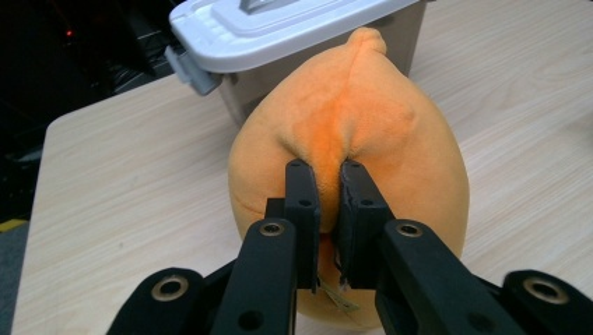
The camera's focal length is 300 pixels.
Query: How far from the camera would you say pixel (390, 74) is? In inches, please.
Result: 4.8 in
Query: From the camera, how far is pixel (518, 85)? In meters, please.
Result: 0.353 m
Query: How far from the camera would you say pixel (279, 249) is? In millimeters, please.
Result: 65 mm
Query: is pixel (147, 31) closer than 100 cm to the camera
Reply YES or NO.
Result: NO
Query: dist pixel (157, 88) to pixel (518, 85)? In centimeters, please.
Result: 49.5 cm
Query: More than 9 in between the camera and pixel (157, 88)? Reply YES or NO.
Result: YES
